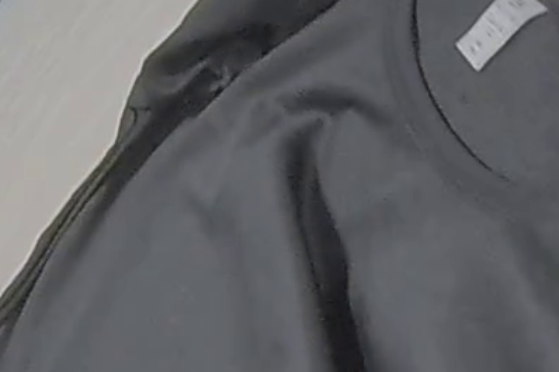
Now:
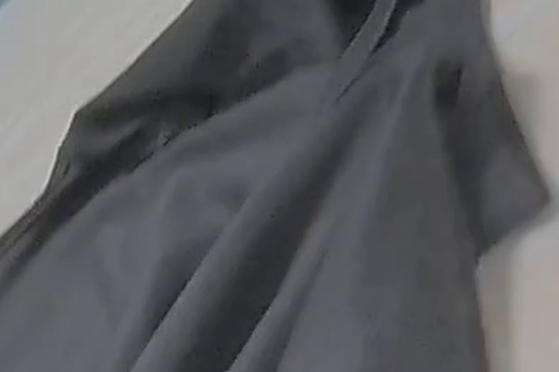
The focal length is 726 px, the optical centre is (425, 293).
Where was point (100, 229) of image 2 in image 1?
[180, 167]
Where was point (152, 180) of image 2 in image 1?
[226, 112]
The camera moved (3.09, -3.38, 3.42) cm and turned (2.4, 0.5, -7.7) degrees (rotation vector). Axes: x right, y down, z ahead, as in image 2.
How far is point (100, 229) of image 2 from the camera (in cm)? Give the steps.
Match in image 1: (180, 167)
Lens distortion: too large to triangulate
Depth ≈ 29.8 cm
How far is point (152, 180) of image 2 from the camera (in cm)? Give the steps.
Match in image 1: (226, 112)
Lens distortion: too large to triangulate
Depth ≈ 28.8 cm
